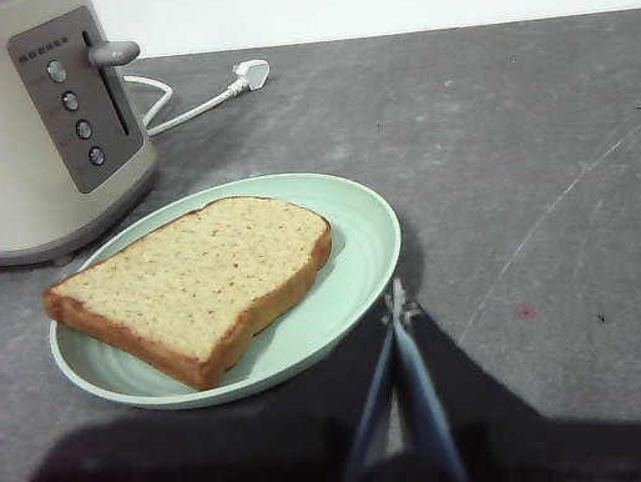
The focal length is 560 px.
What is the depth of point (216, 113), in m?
0.613
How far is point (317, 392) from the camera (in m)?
0.086
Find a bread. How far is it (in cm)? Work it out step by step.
Position in the image: (193, 279)
Edges: (113, 346), (330, 228)
Apparent span = √((330 − 113)² + (346 − 228)²) = 247 px
True span ≈ 13.5 cm
Depth = focal length × true span ÷ apparent span = 560 × 13.5 ÷ 247 = 30.6 cm
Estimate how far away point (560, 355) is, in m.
0.266
